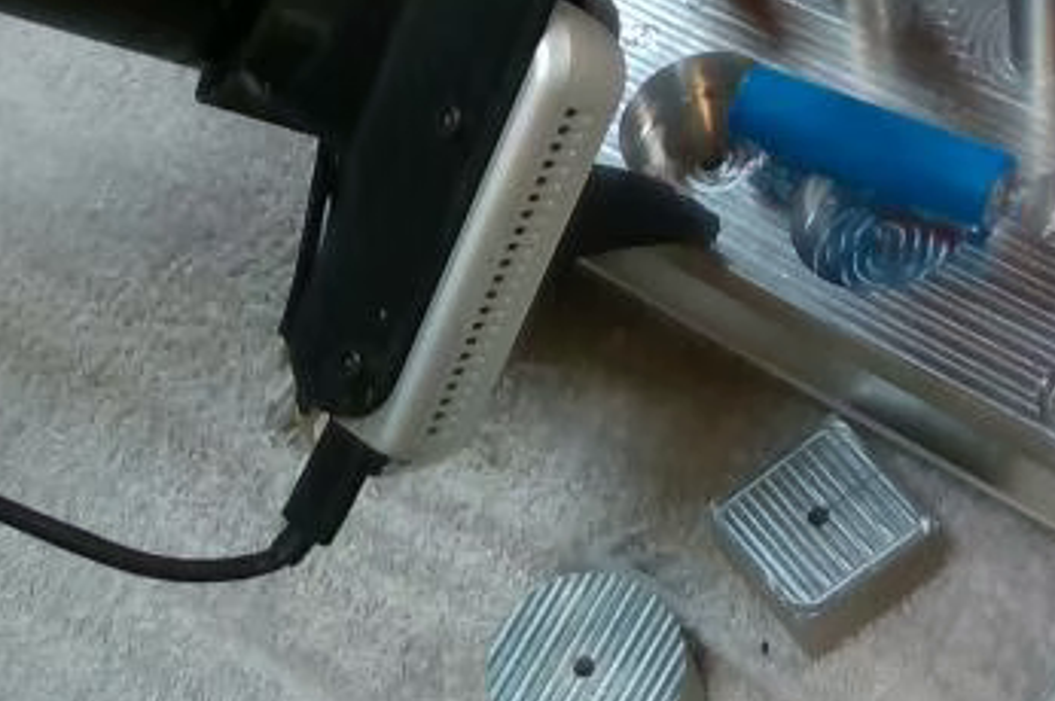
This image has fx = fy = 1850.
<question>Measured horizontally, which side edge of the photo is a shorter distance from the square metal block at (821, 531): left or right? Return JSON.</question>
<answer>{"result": "right"}</answer>
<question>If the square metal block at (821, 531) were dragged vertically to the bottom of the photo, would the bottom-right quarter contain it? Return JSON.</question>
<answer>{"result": "yes"}</answer>
